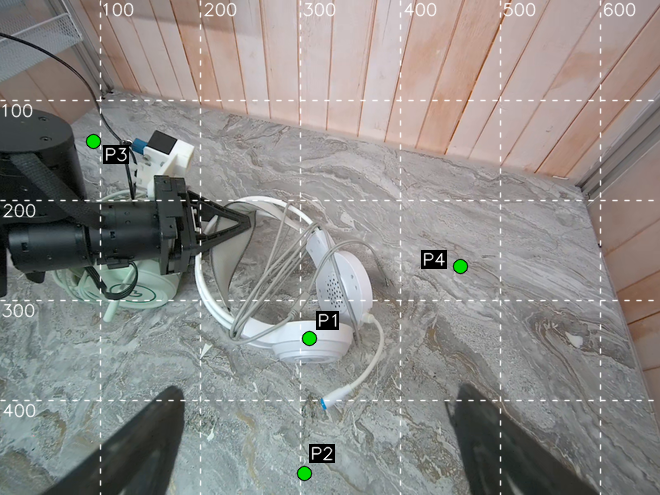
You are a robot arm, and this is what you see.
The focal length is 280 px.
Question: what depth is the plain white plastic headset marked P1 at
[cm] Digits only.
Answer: 26

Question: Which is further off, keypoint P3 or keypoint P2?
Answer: keypoint P3

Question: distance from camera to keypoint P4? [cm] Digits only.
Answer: 45

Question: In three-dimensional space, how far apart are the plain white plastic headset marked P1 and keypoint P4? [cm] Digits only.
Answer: 30

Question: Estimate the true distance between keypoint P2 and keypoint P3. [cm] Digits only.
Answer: 73

